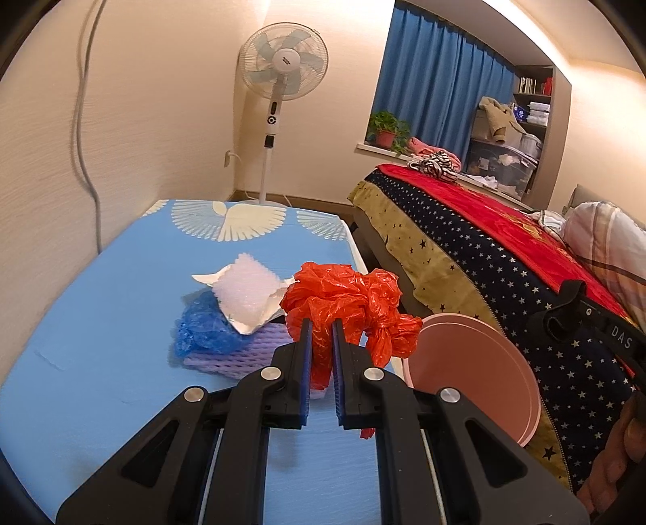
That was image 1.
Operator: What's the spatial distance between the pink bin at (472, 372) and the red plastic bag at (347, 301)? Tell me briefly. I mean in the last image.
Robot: Estimated: 39.1 centimetres.
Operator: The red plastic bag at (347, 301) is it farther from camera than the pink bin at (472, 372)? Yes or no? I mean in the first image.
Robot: No.
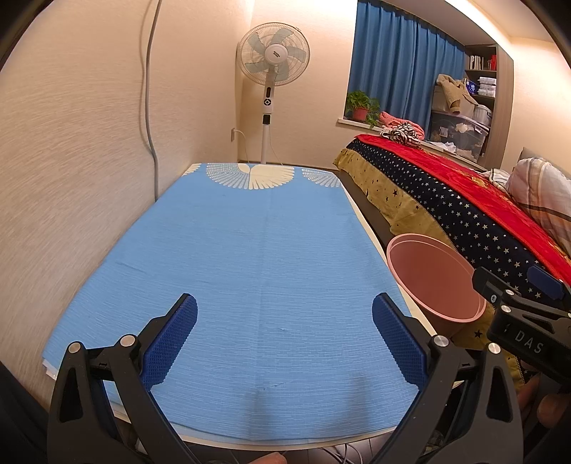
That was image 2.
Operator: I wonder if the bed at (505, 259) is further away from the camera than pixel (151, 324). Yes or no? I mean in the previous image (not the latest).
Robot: Yes.
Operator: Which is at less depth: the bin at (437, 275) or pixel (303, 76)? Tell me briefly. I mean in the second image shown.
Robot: The bin at (437, 275) is closest.
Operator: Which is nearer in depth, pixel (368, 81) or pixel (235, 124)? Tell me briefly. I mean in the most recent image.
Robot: Pixel (235, 124) is nearer the lens.
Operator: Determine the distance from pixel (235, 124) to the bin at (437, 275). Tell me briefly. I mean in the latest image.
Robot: roughly 141.8 centimetres
